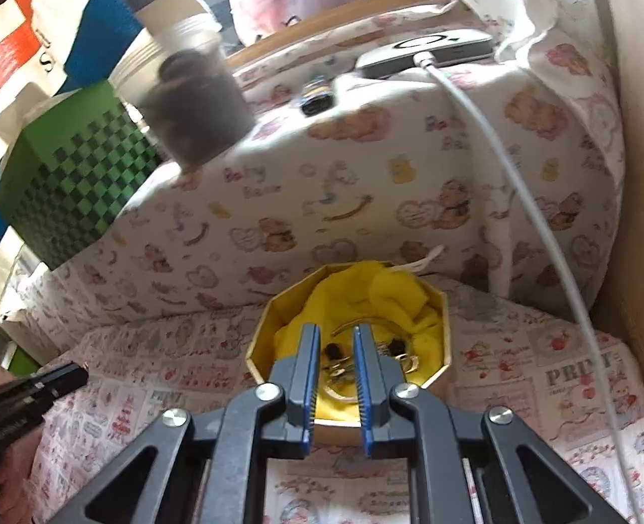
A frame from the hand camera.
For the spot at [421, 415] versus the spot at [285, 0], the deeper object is the spot at [285, 0].
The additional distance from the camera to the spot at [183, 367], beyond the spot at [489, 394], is 12 cm.
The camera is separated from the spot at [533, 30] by 11 cm.
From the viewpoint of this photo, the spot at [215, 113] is 19 cm away.
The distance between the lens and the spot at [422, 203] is 19 cm.
